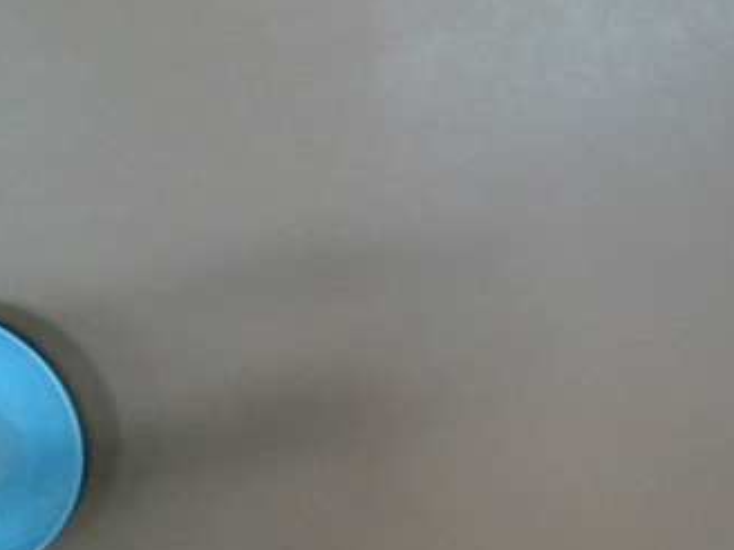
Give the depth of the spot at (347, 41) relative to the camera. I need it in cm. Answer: 56.6
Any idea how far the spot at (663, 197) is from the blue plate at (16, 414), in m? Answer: 0.463
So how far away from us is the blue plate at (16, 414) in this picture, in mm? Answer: 617
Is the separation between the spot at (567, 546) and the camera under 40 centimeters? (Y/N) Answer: N
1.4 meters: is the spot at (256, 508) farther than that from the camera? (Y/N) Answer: N
